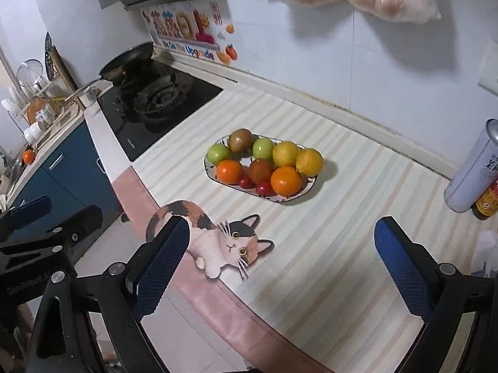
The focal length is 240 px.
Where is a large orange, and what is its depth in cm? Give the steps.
Position in the image: (285, 181)
Opposite edges: (278, 167), (293, 194)
Apparent size = √((293 - 278)² + (194 - 167)²) = 31 px
Physical size ≈ 6.2 cm
Depth = focal length × physical size / apparent size = 240 × 6.2 / 31 = 48.0 cm
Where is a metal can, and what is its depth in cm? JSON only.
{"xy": [464, 184], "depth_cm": 36.9}
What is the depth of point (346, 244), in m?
0.42
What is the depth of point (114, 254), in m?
1.22
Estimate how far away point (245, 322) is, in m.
0.34
